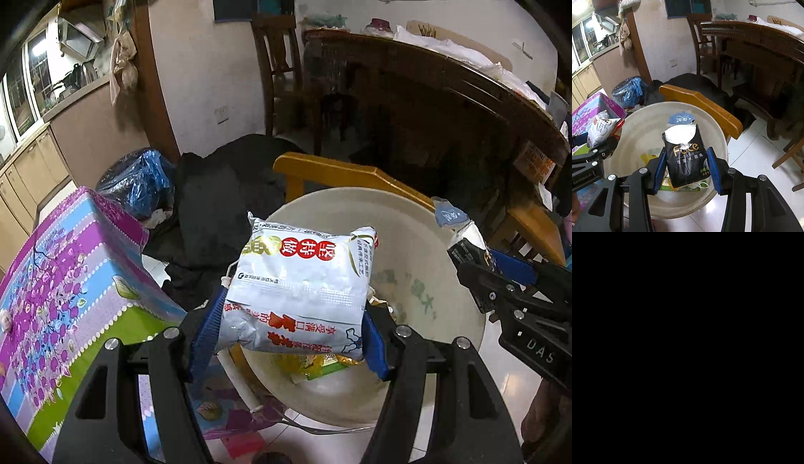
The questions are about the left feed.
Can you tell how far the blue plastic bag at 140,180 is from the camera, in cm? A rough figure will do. The camera is 74 cm from the blue plastic bag at 140,180.
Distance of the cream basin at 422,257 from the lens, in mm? Somewhere near 249 mm.
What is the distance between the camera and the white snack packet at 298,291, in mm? Roughly 87 mm from the viewpoint.
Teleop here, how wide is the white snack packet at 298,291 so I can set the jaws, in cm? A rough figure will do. Close to 6 cm.
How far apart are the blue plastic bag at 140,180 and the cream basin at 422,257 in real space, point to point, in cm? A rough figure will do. About 97 cm apart.
